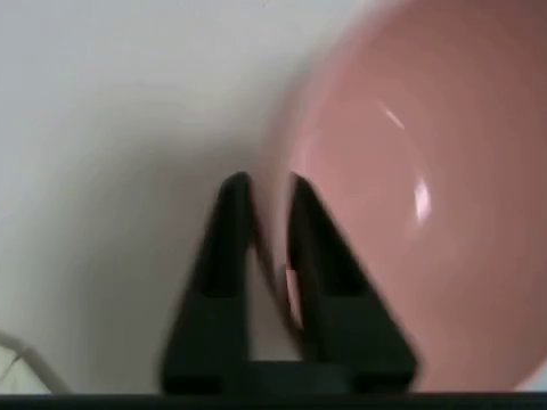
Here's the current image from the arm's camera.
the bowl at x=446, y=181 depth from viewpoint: 16.7 centimeters
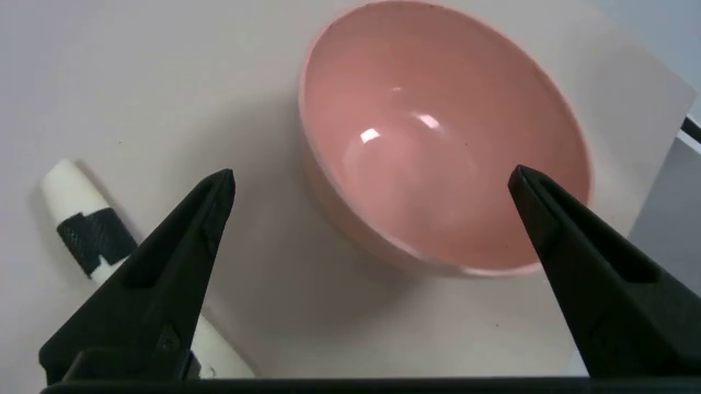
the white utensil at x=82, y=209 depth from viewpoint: 16.8 centimeters
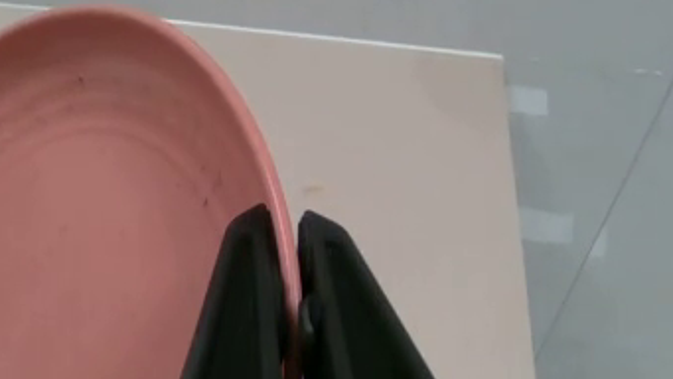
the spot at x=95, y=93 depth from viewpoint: 15.6 centimeters
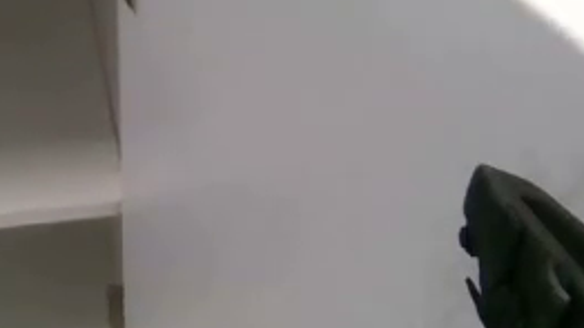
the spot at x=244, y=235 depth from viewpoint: 32.9 centimeters
